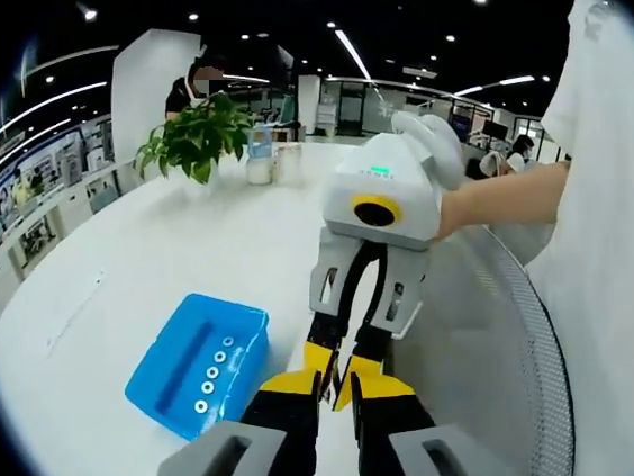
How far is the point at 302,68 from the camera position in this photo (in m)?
4.650

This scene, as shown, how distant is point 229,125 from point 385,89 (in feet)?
19.012

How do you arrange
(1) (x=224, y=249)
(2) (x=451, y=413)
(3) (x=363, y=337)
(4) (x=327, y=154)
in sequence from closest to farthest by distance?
(3) (x=363, y=337) → (2) (x=451, y=413) → (1) (x=224, y=249) → (4) (x=327, y=154)

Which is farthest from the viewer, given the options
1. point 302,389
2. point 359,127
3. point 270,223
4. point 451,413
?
point 359,127

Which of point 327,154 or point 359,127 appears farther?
point 359,127

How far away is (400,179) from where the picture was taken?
4.26 inches

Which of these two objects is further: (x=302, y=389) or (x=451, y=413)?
(x=451, y=413)

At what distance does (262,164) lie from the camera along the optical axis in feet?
2.482

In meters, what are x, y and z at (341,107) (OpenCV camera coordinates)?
(0.538, -3.338, 5.371)

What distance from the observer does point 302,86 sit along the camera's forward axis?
504.6cm

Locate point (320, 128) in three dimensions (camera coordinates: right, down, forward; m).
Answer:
(0.051, -2.810, 5.650)

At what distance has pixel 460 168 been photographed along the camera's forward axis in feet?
0.370

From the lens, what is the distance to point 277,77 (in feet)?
5.471

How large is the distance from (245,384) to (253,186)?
2.264 ft

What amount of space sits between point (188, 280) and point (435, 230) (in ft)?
1.322

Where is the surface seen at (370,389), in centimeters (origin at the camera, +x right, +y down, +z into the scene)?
(2.0, 6.0, 7.9)

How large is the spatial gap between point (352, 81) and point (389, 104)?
109.6 centimetres

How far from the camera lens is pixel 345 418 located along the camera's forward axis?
0.193 meters

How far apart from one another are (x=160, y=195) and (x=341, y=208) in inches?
36.38

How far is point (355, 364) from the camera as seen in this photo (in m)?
0.136

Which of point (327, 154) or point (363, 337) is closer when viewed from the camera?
point (363, 337)

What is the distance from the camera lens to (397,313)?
0.142 meters

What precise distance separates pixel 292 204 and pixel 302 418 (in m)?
0.617
